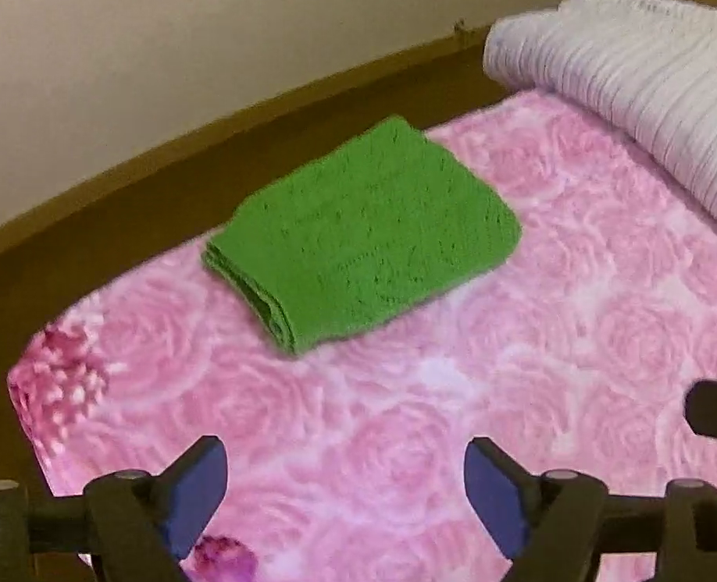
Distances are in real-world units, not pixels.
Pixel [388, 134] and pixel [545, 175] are 221 millimeters apart.
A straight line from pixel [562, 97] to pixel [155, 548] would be 904 millimeters long.
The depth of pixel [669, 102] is 721 millimeters.
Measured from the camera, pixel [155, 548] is 73 millimeters away.
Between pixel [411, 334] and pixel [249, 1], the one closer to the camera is pixel [411, 334].
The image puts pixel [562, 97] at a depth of 836 millimeters.
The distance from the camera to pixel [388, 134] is 644 millimeters.
